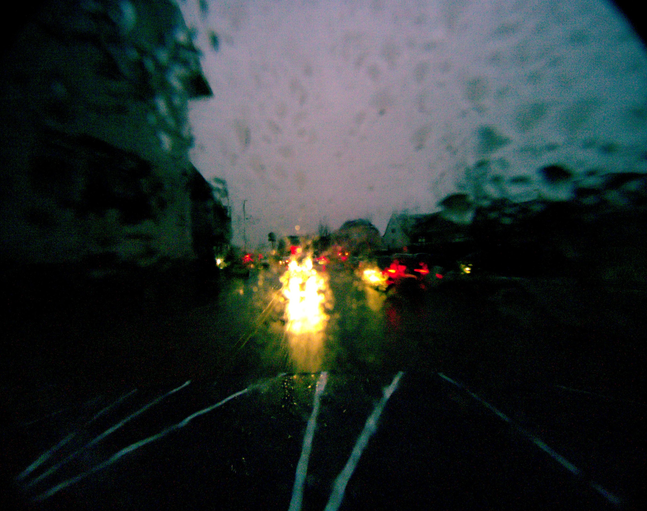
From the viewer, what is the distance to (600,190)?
1098 inches

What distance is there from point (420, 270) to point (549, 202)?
30.5 metres

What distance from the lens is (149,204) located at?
204 inches

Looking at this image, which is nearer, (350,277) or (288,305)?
(288,305)

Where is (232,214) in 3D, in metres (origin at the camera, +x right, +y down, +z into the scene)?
(-17.37, -8.19, 42.52)

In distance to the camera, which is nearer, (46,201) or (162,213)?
(46,201)

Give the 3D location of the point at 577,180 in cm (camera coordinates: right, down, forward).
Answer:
(3389, -1038, 3049)

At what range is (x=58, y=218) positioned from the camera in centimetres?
365

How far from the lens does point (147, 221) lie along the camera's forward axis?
16.9ft

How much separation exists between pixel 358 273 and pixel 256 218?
46.0 ft

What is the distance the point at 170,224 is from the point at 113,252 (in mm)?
1575

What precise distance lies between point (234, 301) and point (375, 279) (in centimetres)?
623

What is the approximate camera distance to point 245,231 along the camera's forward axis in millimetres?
27137

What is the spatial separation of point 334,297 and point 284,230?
144 feet

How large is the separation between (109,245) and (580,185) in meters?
47.6

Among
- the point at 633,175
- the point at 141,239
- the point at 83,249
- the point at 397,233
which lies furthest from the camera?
the point at 397,233

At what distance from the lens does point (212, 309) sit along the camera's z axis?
6.94 m

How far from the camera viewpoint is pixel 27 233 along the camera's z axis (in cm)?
325

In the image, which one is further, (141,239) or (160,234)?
(160,234)

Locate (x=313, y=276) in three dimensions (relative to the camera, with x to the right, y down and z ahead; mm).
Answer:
(-947, 1560, 19216)

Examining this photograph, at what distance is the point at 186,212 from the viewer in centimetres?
630

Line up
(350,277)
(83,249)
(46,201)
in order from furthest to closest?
(350,277) > (83,249) > (46,201)

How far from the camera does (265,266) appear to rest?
3030cm
